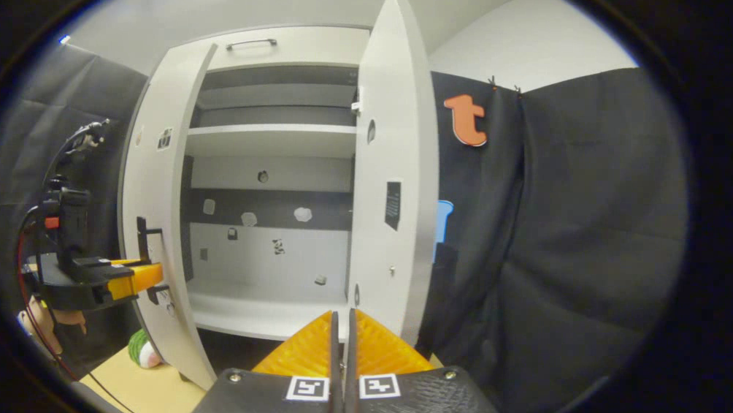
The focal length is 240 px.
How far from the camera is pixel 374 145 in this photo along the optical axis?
0.259 meters

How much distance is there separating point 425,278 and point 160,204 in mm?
263

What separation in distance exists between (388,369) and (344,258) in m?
0.632

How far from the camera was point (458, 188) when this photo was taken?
82.6 cm

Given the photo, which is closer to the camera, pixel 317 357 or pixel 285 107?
pixel 317 357

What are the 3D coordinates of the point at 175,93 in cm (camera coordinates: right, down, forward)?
(-22.7, -16.3, 18.1)

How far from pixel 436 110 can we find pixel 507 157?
0.350 m

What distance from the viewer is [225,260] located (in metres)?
0.617

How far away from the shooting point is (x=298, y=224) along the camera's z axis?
666mm

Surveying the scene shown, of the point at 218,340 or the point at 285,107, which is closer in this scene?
the point at 218,340

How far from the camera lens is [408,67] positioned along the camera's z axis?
14.9cm

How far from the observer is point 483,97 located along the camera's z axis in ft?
2.697

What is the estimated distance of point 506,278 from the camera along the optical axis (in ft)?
2.574

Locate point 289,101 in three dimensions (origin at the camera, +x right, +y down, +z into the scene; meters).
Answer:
(-0.220, -0.360, 0.605)

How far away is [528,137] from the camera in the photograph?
76.6 centimetres

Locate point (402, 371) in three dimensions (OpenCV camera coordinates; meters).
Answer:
(0.017, 0.076, 0.073)

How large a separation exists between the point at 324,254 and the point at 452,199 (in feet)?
1.654

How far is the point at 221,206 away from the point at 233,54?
498mm

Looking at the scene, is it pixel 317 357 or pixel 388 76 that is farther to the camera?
pixel 388 76

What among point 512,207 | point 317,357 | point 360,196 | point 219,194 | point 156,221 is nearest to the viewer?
point 317,357

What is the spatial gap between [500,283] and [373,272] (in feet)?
2.807

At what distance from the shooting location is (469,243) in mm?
819

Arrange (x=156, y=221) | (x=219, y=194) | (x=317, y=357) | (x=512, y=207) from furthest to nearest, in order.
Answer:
1. (x=512, y=207)
2. (x=219, y=194)
3. (x=156, y=221)
4. (x=317, y=357)
